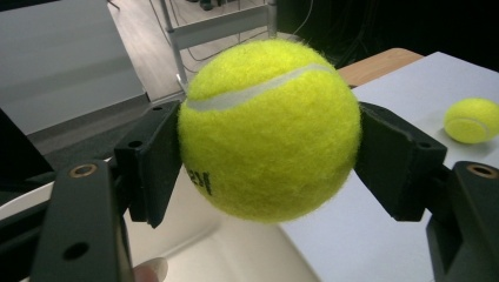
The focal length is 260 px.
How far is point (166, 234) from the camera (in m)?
0.290
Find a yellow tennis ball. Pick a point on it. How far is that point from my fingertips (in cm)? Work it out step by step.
Where the fingertips would meet: at (260, 130), depth ≈ 10.8 cm
Yellow tennis ball: at (472, 115), depth ≈ 35.1 cm
Ahead = object depth − fingertip depth = 35.1 − 10.8 = 24.3 cm
Right of the fingertips ≈ 30.5 cm
Down from the fingertips ≈ -3.1 cm
Distance = √(ahead² + right² + down²) = √(24.3² + 30.5² + (-3.1)²) = 39.1 cm
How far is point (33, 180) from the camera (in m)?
1.164
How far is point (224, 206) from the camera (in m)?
0.097
